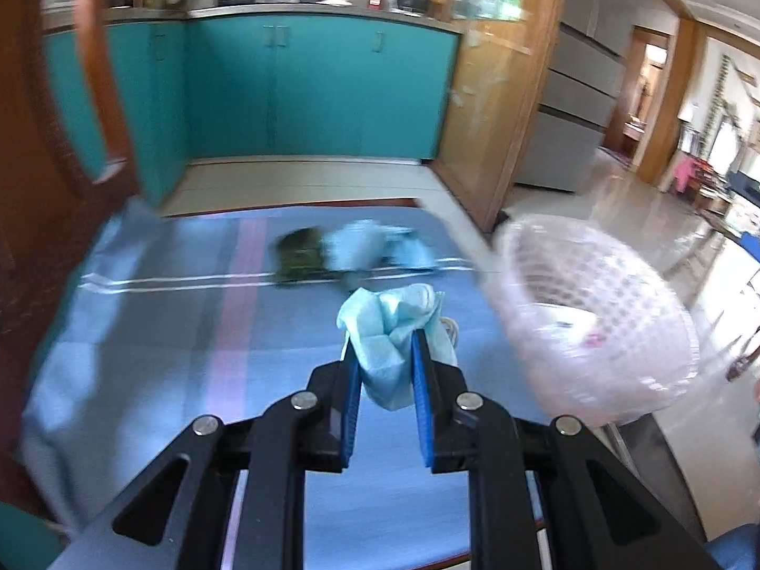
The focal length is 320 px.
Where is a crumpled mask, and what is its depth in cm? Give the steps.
Position in the image: (395, 337)
Edge pixels: (385, 289), (409, 405)
Size in the image = sqrt((409 - 385)^2 + (405 - 289)^2) = 118 px
Physical size ≈ 4.4 cm
Depth = focal length * physical size / size in the image = 320 * 4.4 / 118 = 11.9 cm
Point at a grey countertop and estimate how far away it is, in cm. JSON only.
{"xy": [274, 9], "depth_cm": 101.2}
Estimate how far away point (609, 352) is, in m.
0.376
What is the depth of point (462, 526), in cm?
14.5
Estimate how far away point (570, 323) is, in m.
0.369
